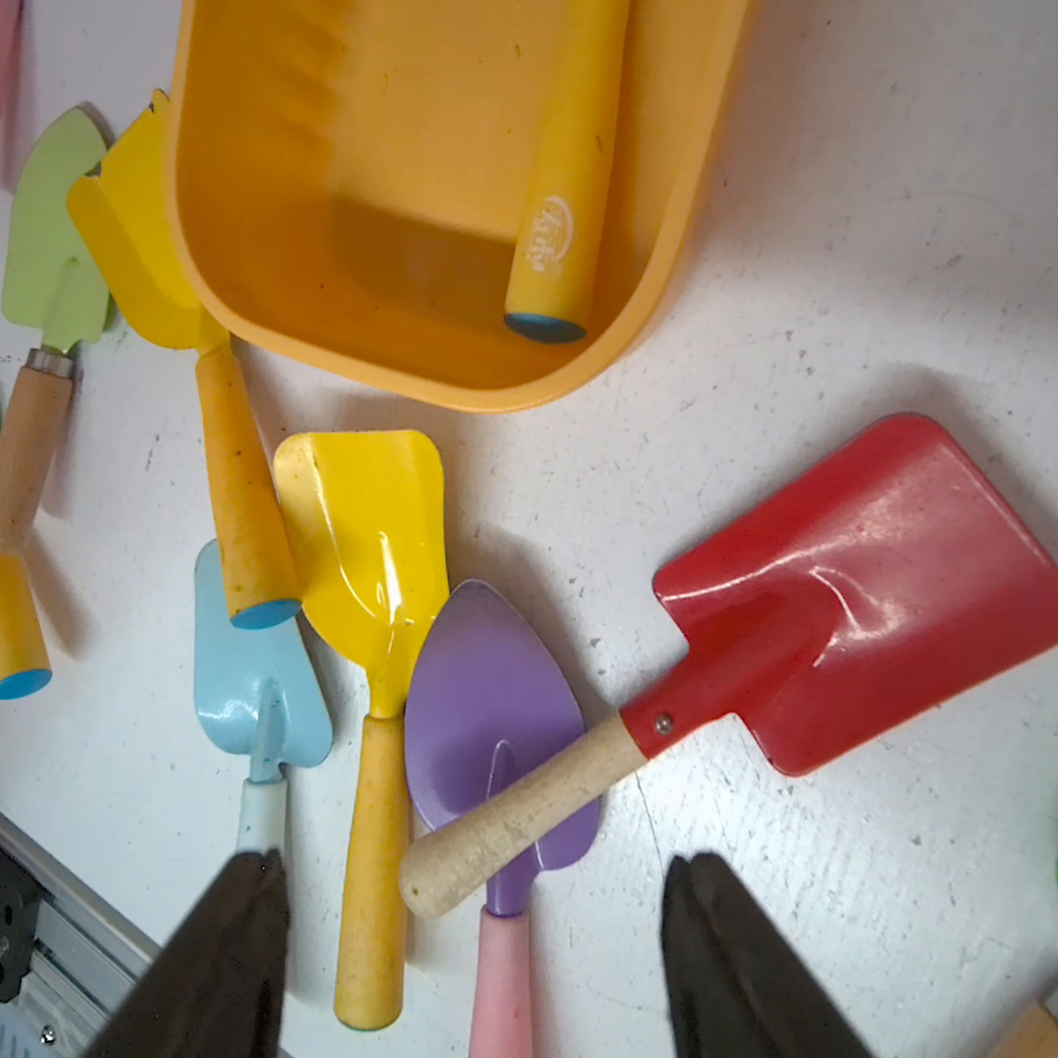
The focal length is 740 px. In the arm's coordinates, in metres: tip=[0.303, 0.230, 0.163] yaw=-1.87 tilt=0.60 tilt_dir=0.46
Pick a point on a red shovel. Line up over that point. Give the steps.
Red shovel: at (881, 590)
Going straight down, the gripper lands at: (702, 634)
Offset right in the image: about 0.049 m
Offset up in the image: about 0.018 m
Image right, in the arm's axes = (cos(yaw), sin(yaw)) = (cos(-1.87), sin(-1.87)) = (-0.295, -0.956)
Image up, in the arm's axes = (-sin(yaw), cos(yaw)) = (0.956, -0.295)
Move = offset right * image right + offset up * image up = 0.049 * (-0.295, -0.956) + 0.018 * (0.956, -0.295) = (0.003, -0.052) m
Goal = tip + move = (0.303, 0.230) + (0.003, -0.052) = (0.306, 0.178) m
Distance to move = sqrt(0.003^2 + (-0.052)^2) = 0.052 m
Lined up before the move (within 0.02 m)? 0.052 >= 0.02, so no
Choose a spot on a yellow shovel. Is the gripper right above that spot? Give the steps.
Yellow shovel: at (360, 484)
Going straight down, the gripper lands at: (702, 634)
Offset right in the image: about -0.120 m
Offset up in the image: about 0.040 m
Image right, in the arm's axes = (cos(yaw), sin(yaw)) = (cos(-1.87), sin(-1.87)) = (-0.295, -0.956)
Image up, in the arm's axes = (-sin(yaw), cos(yaw)) = (0.956, -0.295)
Move = offset right * image right + offset up * image up = -0.120 * (-0.295, -0.956) + 0.040 * (0.956, -0.295) = (0.074, 0.103) m
Goal = tip + move = (0.303, 0.230) + (0.074, 0.103) = (0.377, 0.333) m
Distance to move = sqrt(0.074^2 + 0.103^2) = 0.127 m
Lined up (within 0.02 m)? 0.127 >= 0.02, so no
